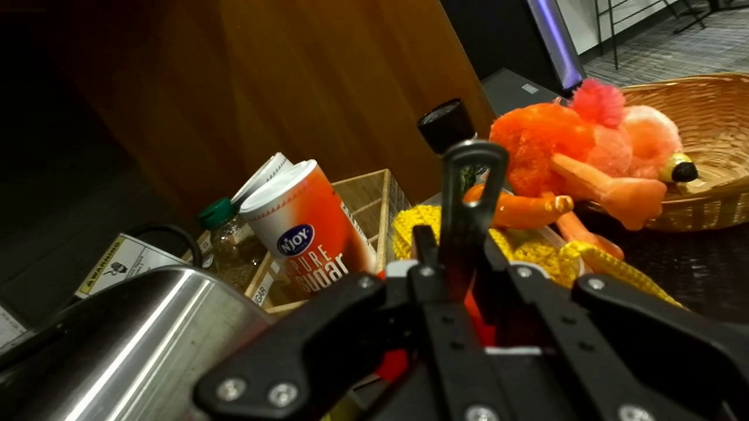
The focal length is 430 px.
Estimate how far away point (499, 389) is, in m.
0.07
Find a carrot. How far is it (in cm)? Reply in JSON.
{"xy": [524, 212], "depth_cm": 30.9}
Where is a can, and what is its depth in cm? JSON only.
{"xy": [295, 212], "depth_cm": 33.2}
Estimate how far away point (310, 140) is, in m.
0.61
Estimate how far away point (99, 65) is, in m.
0.58
